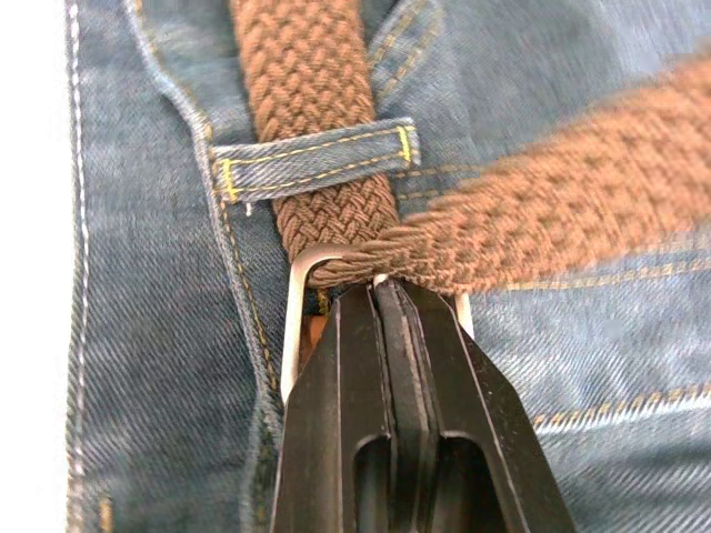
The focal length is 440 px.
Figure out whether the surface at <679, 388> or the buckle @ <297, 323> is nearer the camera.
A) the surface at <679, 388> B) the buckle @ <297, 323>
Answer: B) the buckle @ <297, 323>
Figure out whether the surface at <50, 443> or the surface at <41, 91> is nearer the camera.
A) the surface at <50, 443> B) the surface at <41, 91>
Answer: A) the surface at <50, 443>
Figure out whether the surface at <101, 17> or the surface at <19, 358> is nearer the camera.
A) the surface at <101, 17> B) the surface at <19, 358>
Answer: B) the surface at <19, 358>
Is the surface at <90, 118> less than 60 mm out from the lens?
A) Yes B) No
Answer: B) No
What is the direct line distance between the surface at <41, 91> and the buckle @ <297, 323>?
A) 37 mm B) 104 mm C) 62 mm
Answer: B) 104 mm
